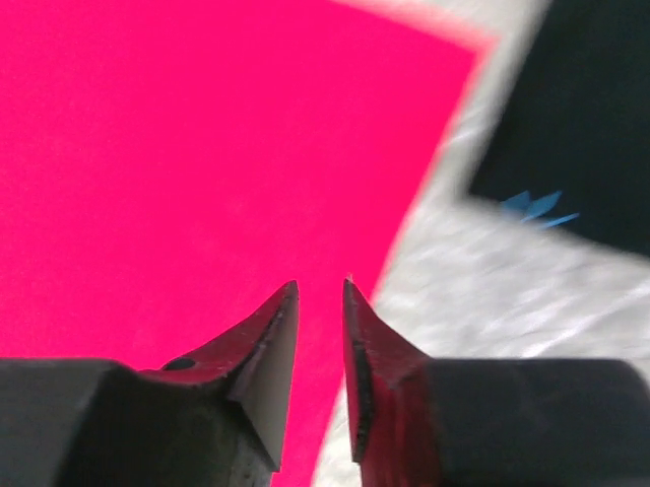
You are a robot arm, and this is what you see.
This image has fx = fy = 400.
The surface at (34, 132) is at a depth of 22.4 centimetres.
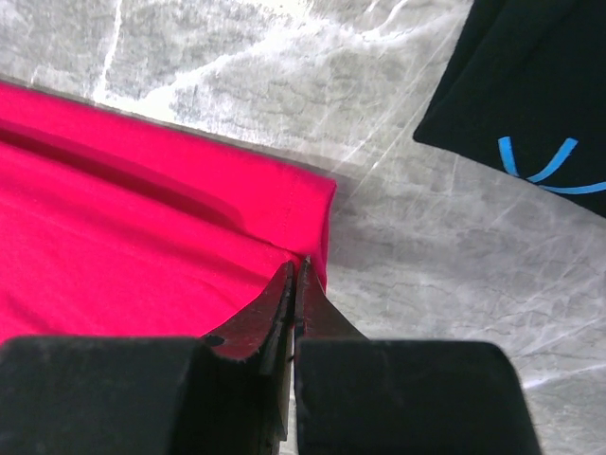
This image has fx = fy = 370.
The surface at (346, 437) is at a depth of 2.9 centimetres.
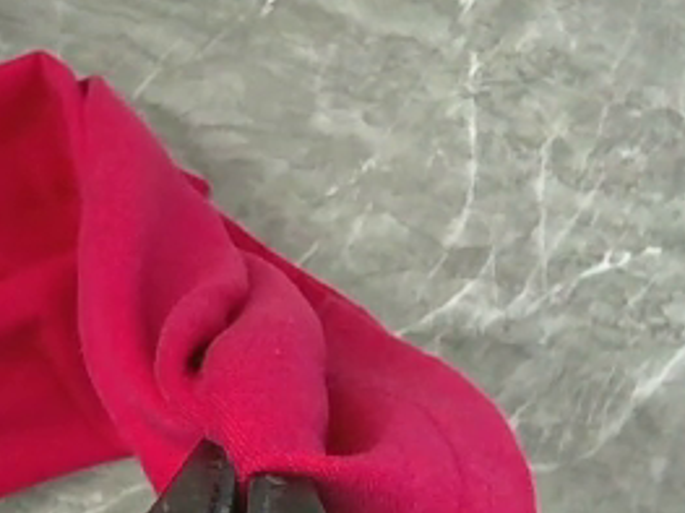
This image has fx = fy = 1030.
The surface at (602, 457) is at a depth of 43.8 centimetres.
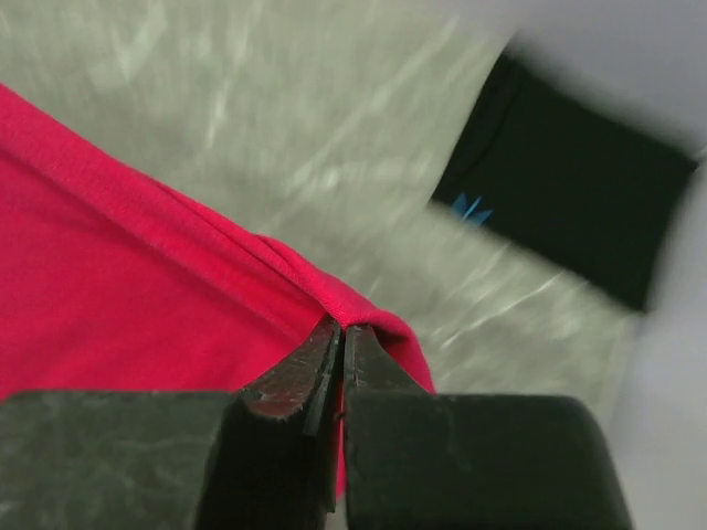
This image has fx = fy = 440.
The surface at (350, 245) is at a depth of 46.1 centimetres.
